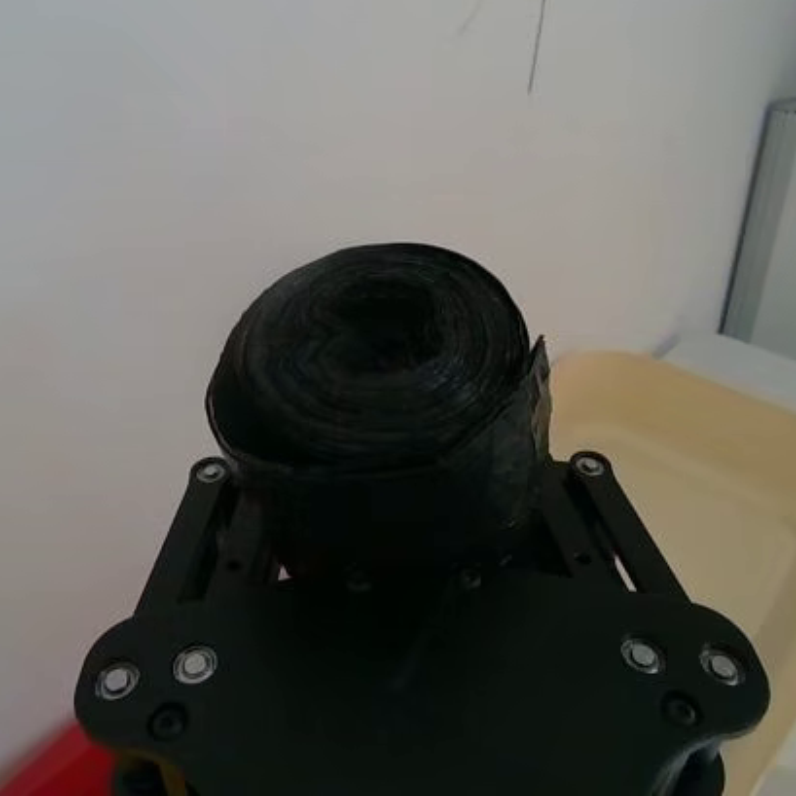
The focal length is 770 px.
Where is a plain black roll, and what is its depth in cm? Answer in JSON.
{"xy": [378, 392], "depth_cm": 11.0}
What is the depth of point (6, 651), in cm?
32.8
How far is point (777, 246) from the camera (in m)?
0.87
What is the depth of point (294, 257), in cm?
38.3
